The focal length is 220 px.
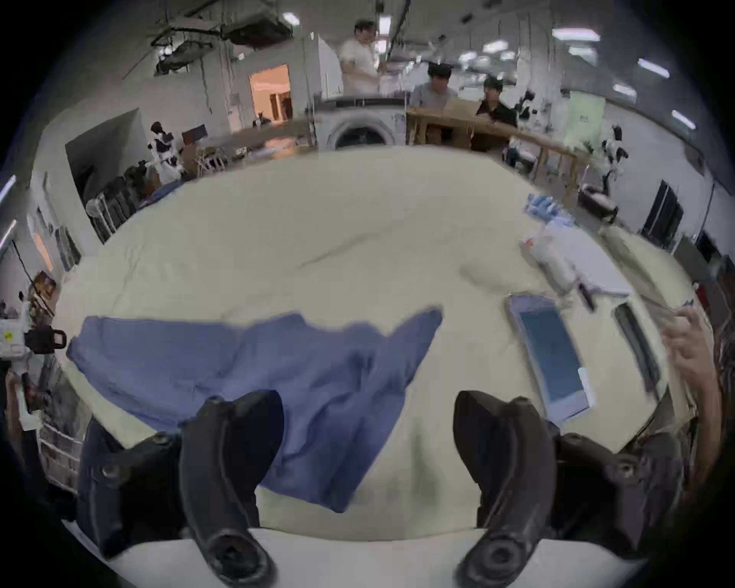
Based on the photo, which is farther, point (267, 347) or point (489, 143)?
point (489, 143)

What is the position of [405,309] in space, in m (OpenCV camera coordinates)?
(0.041, 0.017, 0.230)

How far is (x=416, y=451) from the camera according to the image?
0.138 meters

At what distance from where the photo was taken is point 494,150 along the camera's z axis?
162.4 cm

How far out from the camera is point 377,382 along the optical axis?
17.6 cm

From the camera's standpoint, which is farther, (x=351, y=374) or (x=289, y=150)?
(x=289, y=150)

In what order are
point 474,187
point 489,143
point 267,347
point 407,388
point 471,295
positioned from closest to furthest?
point 407,388 < point 267,347 < point 471,295 < point 474,187 < point 489,143

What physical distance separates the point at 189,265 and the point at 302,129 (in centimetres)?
145.4

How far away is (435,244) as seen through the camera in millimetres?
309

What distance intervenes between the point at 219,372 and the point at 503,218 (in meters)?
0.533

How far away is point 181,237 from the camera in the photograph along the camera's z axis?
379 millimetres

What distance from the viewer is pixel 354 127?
1.130 meters

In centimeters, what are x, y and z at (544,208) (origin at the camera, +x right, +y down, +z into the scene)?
(46.2, -22.4, 41.6)

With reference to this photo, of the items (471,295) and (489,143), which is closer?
(471,295)

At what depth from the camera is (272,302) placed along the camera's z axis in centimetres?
24.2

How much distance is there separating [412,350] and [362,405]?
6.9 cm

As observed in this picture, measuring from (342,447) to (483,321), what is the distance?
0.186m

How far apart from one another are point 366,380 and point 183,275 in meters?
0.349

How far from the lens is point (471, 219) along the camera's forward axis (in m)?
0.364

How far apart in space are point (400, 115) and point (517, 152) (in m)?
3.176

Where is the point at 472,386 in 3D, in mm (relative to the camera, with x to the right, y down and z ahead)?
(95, 83, 170)

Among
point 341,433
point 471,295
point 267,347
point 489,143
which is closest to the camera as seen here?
point 341,433

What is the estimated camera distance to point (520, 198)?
1.555ft
